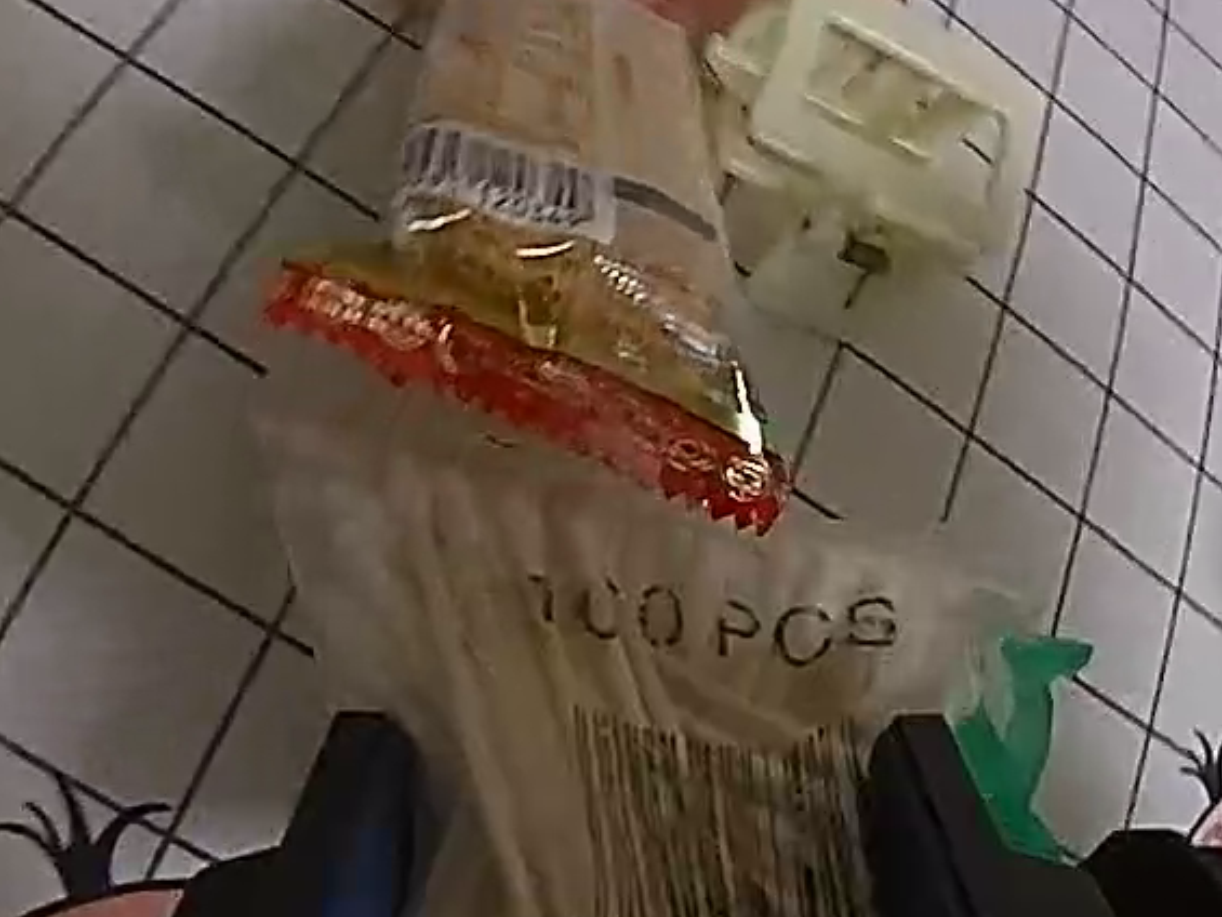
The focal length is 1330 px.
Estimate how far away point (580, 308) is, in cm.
12.7
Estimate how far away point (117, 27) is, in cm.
17.5
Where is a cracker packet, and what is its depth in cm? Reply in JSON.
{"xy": [543, 277], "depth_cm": 12.7}
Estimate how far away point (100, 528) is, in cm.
15.4
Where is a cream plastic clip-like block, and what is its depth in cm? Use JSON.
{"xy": [879, 139], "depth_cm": 20.1}
